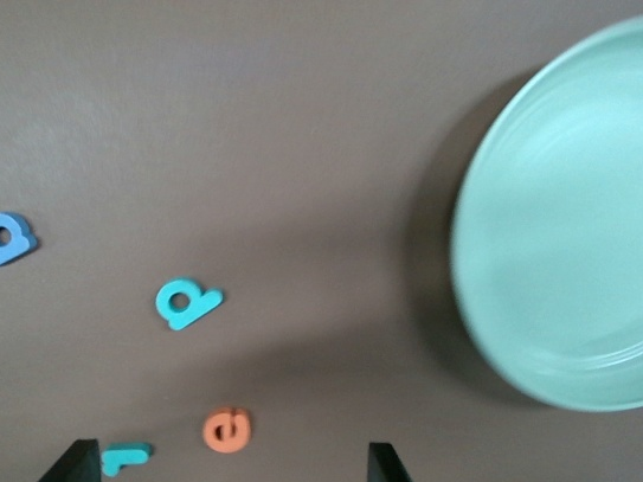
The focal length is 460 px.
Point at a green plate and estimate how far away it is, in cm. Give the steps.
Pixel: (547, 224)
Edges: (547, 65), (547, 402)
Size in pixels = 402 - 65 = 337 px
True size ≈ 17.2 cm
Depth = focal length × true size / size in pixels = 460 × 17.2 / 337 = 23.5 cm
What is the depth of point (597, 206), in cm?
25.0
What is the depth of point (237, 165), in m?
0.238
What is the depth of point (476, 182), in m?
0.232
